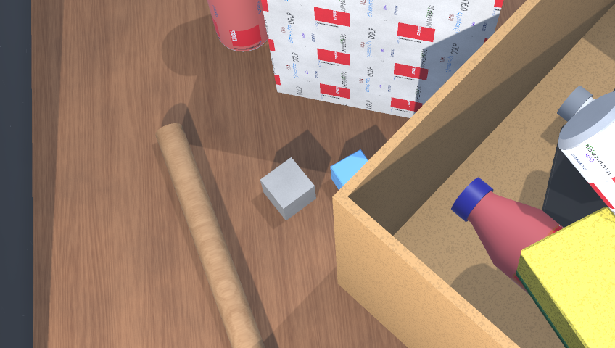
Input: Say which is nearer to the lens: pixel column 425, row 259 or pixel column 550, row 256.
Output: pixel column 550, row 256
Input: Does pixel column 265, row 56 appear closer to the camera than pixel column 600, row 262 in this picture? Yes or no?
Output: no
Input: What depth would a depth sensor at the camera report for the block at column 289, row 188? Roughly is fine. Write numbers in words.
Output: seventy-six centimetres
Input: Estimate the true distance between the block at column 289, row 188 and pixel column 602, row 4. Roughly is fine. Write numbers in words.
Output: thirty-two centimetres
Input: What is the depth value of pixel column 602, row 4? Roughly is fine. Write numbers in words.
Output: seventy-nine centimetres
